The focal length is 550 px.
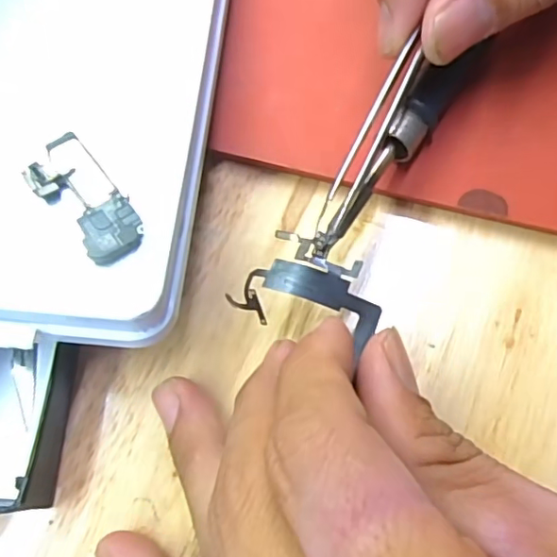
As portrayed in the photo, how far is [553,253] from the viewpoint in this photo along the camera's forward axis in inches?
6.21

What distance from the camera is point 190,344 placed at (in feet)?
0.518

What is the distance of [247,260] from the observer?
0.540 ft

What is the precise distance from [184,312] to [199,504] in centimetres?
5.7

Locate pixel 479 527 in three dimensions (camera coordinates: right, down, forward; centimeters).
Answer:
(3.6, 4.5, 10.0)

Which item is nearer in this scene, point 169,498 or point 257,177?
point 169,498

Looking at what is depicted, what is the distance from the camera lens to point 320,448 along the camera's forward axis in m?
0.085

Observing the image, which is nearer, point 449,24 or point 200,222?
point 449,24

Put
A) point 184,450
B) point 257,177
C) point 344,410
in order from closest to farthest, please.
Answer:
point 344,410 < point 184,450 < point 257,177

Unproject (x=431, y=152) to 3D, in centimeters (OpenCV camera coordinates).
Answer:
(4.6, -3.7, 16.4)

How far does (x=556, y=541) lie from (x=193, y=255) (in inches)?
4.53

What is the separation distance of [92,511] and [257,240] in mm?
86

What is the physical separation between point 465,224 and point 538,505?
84mm

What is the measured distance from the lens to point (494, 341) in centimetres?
15.1

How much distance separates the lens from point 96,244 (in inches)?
5.47

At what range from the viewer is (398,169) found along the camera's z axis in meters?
0.163

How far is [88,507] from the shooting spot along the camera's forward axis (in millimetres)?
144

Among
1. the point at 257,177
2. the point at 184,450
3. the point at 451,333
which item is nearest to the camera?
the point at 184,450

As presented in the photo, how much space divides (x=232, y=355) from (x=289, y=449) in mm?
68

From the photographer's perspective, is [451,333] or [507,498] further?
[451,333]

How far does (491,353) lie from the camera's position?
0.150 m

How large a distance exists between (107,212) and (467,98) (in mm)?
112

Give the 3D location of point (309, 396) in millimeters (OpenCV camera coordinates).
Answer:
(5, 20, 96)
